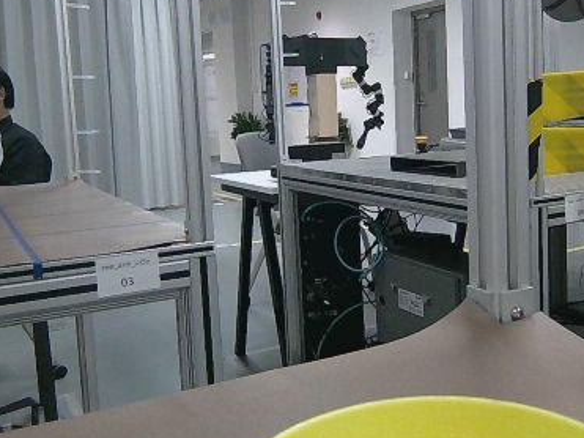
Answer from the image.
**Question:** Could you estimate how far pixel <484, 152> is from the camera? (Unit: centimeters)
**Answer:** 47.4 cm

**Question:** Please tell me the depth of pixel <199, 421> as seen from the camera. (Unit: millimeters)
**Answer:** 385 mm

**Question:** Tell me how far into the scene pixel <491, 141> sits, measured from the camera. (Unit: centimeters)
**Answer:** 46.9 cm

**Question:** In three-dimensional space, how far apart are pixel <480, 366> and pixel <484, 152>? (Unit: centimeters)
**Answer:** 14.1 cm

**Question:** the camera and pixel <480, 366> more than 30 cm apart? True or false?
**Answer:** true

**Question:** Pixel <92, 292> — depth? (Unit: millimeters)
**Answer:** 992 mm

